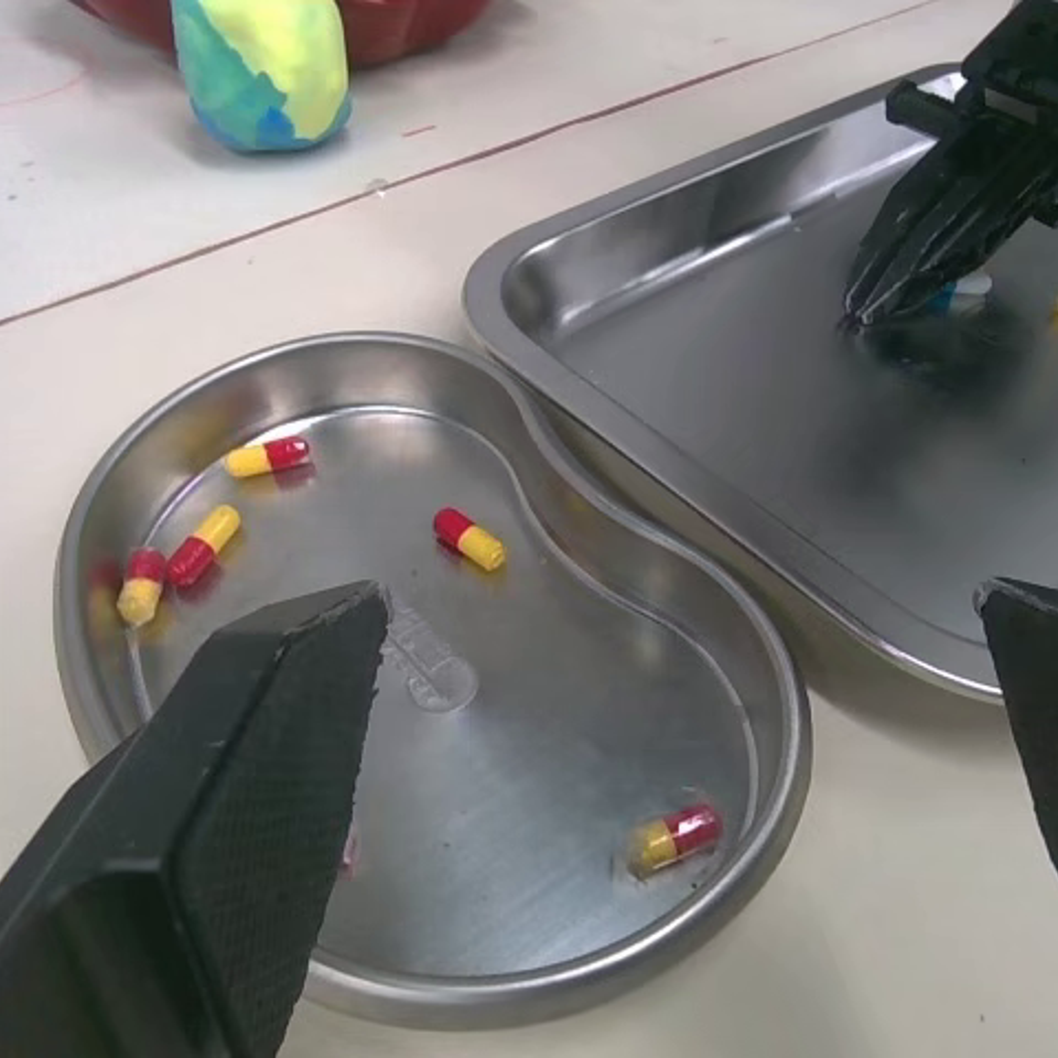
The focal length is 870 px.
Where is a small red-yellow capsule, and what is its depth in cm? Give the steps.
Position in the image: (688, 832)
Endpoints: (629, 856), (719, 820)
Apparent size = sqrt((719 - 629)^2 + (856 - 820)^2) = 97 px
True size ≈ 1.8 cm
Depth = focal length * true size / apparent size = 870 * 1.8 / 97 = 16.1 cm
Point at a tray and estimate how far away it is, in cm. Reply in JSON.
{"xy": [591, 688], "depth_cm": 18.4}
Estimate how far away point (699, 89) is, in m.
0.398
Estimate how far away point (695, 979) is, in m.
0.143
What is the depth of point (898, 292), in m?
0.270
